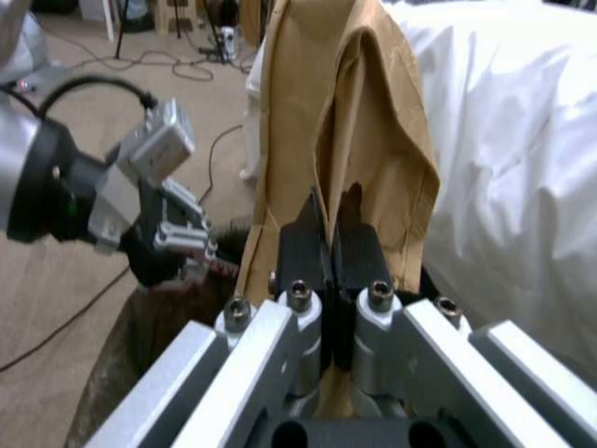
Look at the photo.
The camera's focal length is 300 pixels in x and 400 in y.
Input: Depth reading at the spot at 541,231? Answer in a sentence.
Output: Looking through the camera, the spot at 541,231 is about 21.1 centimeters away.
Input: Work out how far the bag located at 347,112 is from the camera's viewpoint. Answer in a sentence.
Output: The scene depth at the bag located at 347,112 is 10.8 centimeters.
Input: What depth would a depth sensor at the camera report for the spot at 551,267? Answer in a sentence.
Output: The depth of the spot at 551,267 is 20.6 centimeters.
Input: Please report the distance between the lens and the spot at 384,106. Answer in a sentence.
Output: The range from the camera to the spot at 384,106 is 11.5 centimeters.
